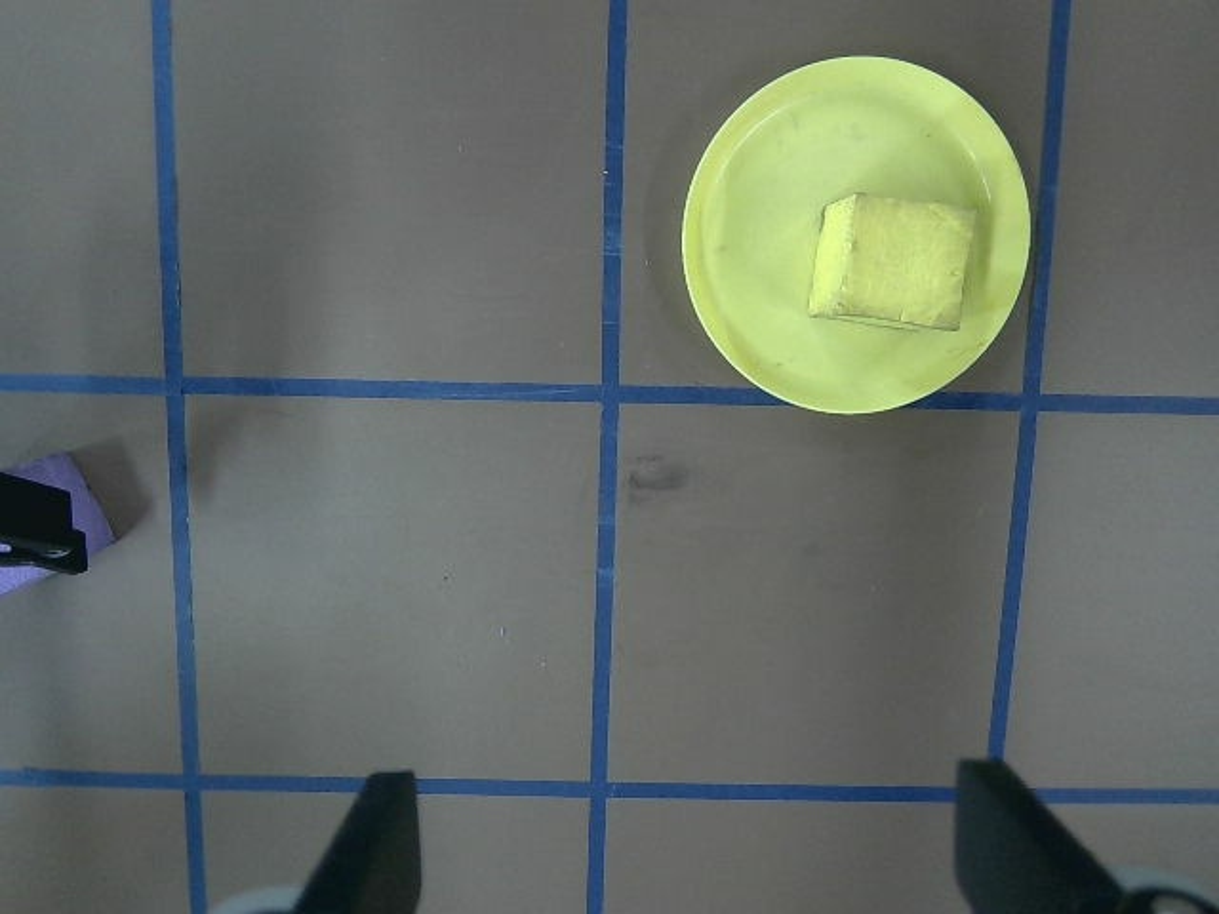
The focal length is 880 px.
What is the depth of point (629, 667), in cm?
52.0
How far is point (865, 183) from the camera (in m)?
0.478
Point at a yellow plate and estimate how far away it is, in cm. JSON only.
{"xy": [848, 124], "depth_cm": 47.2}
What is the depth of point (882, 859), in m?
0.541
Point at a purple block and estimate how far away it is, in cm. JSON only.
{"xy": [58, 471], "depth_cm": 48.3}
